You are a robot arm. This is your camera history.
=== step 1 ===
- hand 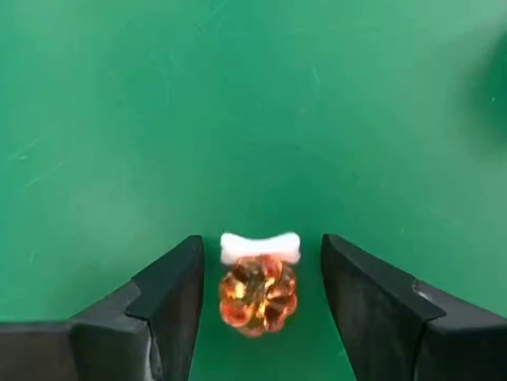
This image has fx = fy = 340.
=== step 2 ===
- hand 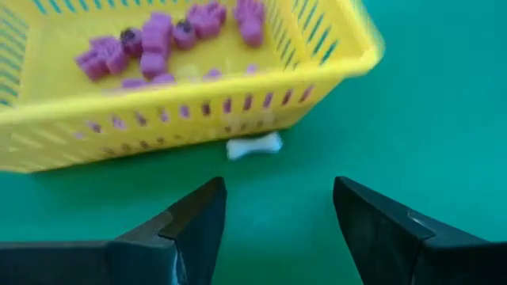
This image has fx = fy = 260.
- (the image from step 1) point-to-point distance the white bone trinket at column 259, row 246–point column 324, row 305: 26mm
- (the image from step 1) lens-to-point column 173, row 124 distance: 112mm
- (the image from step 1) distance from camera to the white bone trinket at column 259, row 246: 103mm
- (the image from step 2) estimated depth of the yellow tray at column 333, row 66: 83mm
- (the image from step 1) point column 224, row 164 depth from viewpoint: 110mm
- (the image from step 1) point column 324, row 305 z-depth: 103mm
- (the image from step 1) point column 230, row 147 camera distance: 111mm
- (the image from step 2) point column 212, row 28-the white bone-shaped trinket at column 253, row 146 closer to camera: the white bone-shaped trinket at column 253, row 146
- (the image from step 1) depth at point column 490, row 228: 108mm
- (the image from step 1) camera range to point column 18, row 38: 116mm
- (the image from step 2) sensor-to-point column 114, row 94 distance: 74mm
